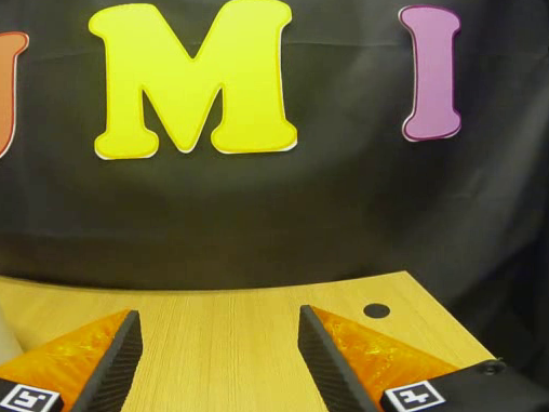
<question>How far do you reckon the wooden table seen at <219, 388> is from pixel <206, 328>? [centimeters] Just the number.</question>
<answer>16.6</answer>
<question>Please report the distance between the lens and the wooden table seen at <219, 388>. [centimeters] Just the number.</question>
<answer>46.5</answer>
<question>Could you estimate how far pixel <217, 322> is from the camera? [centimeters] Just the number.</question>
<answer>63.0</answer>
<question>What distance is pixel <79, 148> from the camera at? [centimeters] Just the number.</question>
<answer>54.7</answer>
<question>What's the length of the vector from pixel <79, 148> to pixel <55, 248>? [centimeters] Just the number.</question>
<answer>25.1</answer>
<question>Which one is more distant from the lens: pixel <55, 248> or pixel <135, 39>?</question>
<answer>pixel <55, 248></answer>
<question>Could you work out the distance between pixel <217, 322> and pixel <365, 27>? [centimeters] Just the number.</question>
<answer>68.7</answer>
